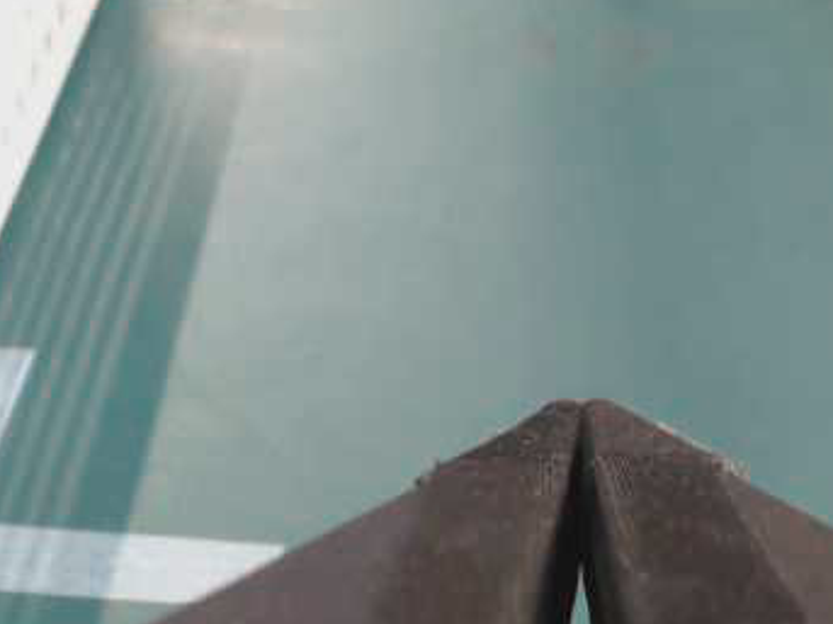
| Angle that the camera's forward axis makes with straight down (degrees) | 48 |
